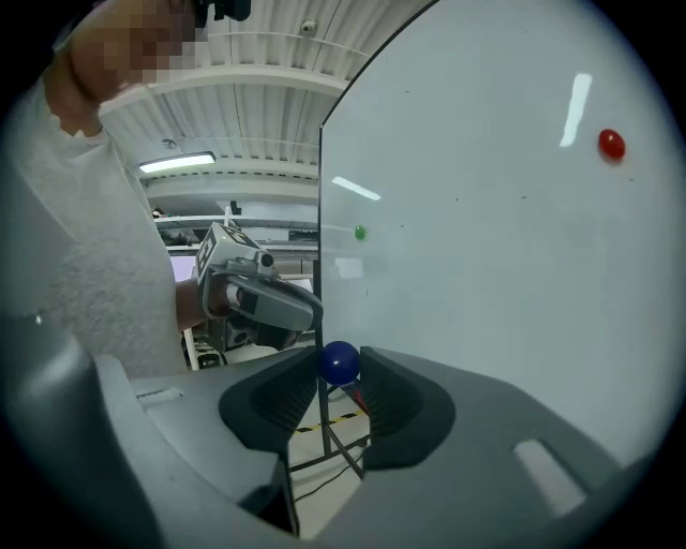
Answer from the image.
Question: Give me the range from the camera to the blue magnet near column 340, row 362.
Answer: It's about 9.5cm away.

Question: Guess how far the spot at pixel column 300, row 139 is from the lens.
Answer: The depth is 182.4cm.

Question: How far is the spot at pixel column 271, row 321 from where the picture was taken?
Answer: 13.9cm.

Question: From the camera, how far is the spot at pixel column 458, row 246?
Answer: Roughly 17.9cm.

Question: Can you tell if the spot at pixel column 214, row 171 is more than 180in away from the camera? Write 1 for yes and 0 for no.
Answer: 0

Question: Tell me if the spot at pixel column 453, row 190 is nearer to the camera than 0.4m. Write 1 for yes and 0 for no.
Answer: 1

